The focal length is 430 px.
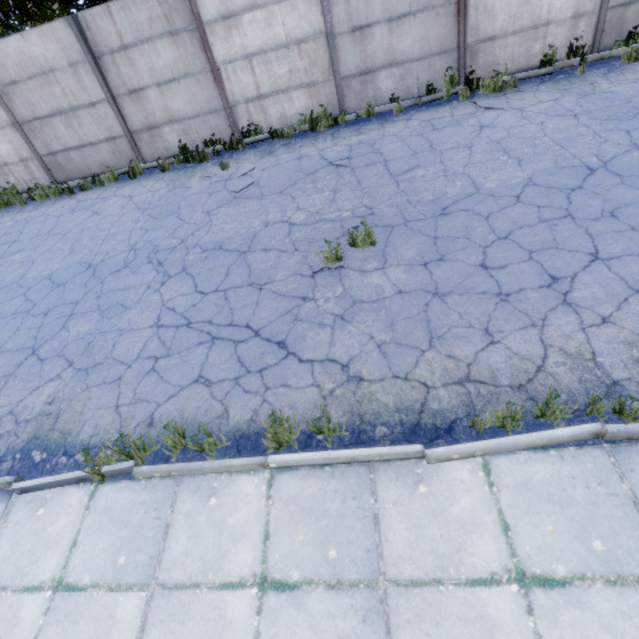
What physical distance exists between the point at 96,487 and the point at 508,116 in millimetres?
9620

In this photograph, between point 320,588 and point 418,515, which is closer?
point 320,588

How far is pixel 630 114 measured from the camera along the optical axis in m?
7.83

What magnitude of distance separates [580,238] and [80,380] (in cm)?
707

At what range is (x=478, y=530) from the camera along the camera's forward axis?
367 cm

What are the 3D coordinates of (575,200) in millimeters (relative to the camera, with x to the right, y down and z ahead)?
(3681, -1747, 6414)

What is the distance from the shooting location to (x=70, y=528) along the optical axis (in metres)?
4.32

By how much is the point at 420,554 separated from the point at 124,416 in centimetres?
368

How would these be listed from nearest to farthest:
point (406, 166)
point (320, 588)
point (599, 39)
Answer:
point (320, 588) → point (406, 166) → point (599, 39)

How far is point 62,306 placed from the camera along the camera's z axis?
288 inches

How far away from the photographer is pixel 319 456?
421cm

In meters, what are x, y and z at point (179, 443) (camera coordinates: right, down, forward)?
(-1.56, 1.35, 4.67)

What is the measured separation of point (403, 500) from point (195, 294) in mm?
4405

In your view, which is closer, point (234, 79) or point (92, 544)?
point (92, 544)

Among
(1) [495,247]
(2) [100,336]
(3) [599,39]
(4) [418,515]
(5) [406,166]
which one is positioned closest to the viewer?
(4) [418,515]

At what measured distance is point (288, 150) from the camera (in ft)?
33.1

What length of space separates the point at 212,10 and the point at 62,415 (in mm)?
9215

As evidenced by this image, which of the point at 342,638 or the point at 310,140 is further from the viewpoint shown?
the point at 310,140

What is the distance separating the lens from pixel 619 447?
3.92 m

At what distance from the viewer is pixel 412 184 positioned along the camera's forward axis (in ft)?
25.3

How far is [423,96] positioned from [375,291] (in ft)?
23.7

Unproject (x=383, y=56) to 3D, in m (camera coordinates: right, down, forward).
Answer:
(1.49, -6.27, 9.93)

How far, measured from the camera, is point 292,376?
515cm
